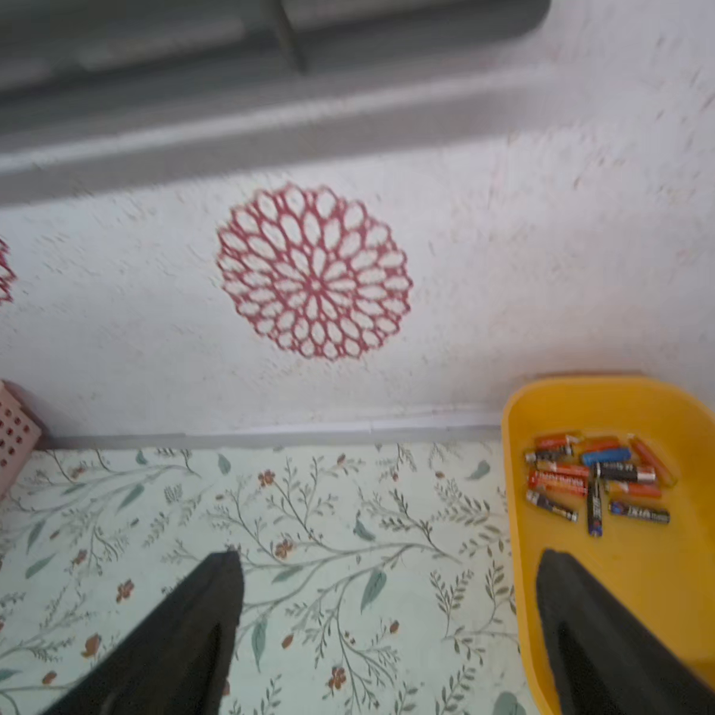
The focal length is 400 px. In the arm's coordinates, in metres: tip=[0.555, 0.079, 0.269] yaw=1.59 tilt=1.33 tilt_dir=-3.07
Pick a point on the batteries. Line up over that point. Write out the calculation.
Batteries: pixel (598, 480)
Spot straight below the gripper: below the image
Error right in the image: about 0.143 m
Error up in the image: about 0.162 m
Image right, in the arm's axes = (cos(yaw), sin(yaw)) = (cos(1.59), sin(1.59)) = (-0.019, 1.000)
Image up, in the arm's axes = (-sin(yaw), cos(yaw)) = (-1.000, -0.019)
Move = error right * image right + error up * image up = 0.143 * (-0.019, 1.000) + 0.162 * (-1.000, -0.019) = (-0.165, 0.140) m
New position = tip + move = (0.555, 0.079) + (-0.165, 0.140) = (0.390, 0.219) m
Distance to move = sqrt((-0.165)^2 + 0.140^2) = 0.216 m
Lined up before moving (within 0.02 m)? 0.216 >= 0.02, so no
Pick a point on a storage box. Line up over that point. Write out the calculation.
Storage box: pixel (699, 593)
Spot straight below the gripper: below the image
Error right in the image: about 0.186 m
Error up in the image: about 0.078 m
Image right, in the arm's axes = (cos(yaw), sin(yaw)) = (cos(1.59), sin(1.59)) = (-0.019, 1.000)
Image up, in the arm's axes = (-sin(yaw), cos(yaw)) = (-1.000, -0.019)
Move = error right * image right + error up * image up = 0.186 * (-0.019, 1.000) + 0.078 * (-1.000, -0.019) = (-0.082, 0.185) m
New position = tip + move = (0.555, 0.079) + (-0.082, 0.185) = (0.473, 0.264) m
Distance to move = sqrt((-0.082)^2 + 0.185^2) = 0.202 m
Lined up before moving (within 0.02 m)? 0.202 >= 0.02, so no
